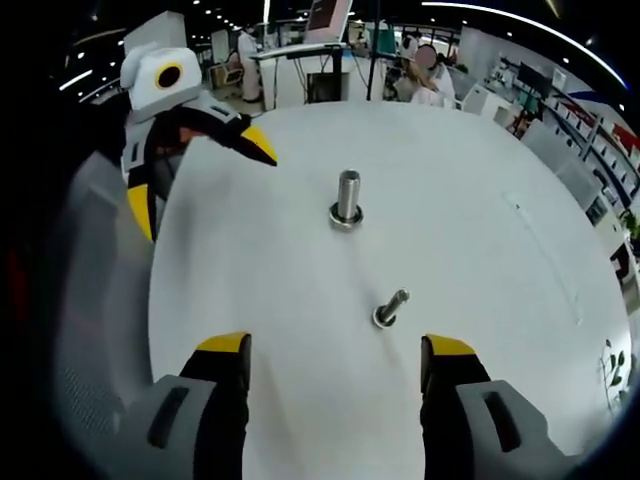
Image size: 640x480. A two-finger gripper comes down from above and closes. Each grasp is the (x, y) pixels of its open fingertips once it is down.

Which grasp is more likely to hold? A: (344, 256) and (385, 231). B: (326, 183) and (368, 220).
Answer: B

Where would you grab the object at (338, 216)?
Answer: [[327, 198], [368, 203]]

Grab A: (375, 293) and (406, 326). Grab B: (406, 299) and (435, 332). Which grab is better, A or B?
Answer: A

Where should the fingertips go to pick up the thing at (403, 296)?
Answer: [[375, 296], [405, 324]]

